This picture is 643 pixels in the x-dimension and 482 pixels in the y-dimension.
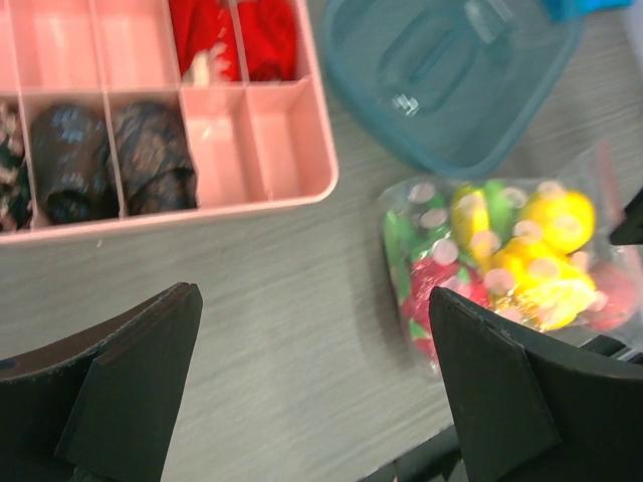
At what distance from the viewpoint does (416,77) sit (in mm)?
498

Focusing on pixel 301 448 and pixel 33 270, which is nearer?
pixel 33 270

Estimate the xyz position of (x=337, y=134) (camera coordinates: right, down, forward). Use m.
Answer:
(0.017, -0.125, 0.453)

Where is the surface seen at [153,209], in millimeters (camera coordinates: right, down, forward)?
(-140, -28, 326)

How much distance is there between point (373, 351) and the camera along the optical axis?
17.06 inches

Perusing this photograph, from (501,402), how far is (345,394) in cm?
34.9

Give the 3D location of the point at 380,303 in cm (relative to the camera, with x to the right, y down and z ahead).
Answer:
(6.5, 6.8, 44.4)

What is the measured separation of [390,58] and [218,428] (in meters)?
0.460

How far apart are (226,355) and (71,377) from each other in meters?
0.326

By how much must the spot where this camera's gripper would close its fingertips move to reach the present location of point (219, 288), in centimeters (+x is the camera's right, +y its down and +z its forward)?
(-9.8, 2.7, 24.1)

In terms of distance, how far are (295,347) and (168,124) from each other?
0.798 feet

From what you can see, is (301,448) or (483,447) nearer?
(483,447)

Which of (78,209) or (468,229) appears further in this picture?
(468,229)

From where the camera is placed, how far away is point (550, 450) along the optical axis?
73mm

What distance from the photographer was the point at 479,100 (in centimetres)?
52.7

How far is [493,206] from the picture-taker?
0.400 meters

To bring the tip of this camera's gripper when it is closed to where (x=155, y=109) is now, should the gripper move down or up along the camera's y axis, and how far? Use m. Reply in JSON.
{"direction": "up", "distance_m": 0.126}

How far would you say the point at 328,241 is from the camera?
43.3 cm

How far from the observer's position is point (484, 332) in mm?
99

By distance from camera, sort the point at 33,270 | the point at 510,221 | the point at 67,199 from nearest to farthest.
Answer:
1. the point at 67,199
2. the point at 33,270
3. the point at 510,221

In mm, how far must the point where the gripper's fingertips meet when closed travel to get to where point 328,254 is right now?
282

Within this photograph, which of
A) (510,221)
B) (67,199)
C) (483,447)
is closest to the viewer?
(483,447)

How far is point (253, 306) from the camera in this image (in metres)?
0.399

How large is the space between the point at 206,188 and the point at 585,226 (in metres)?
0.380

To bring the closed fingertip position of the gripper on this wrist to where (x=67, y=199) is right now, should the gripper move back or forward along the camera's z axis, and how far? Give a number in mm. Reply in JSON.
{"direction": "forward", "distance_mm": 145}

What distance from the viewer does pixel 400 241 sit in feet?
1.370

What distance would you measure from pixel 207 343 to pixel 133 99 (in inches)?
8.97
